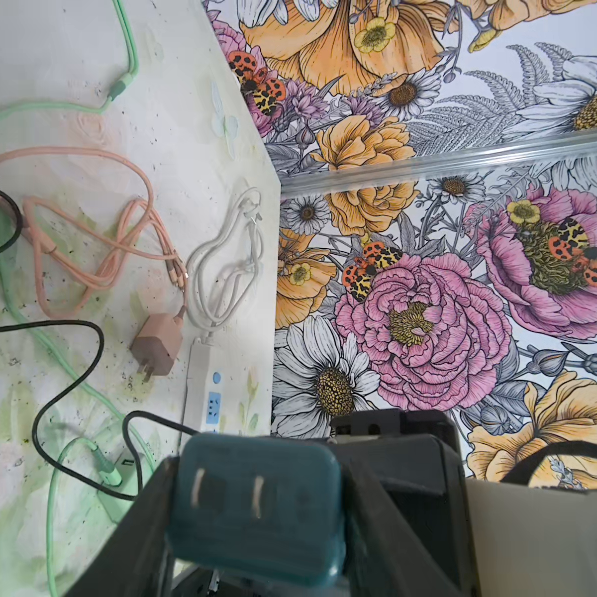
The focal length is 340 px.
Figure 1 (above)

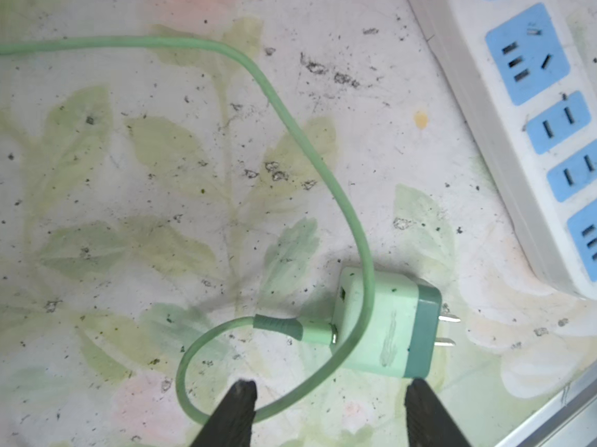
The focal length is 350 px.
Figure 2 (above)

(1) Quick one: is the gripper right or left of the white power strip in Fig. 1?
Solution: right
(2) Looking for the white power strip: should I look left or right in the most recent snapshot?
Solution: right
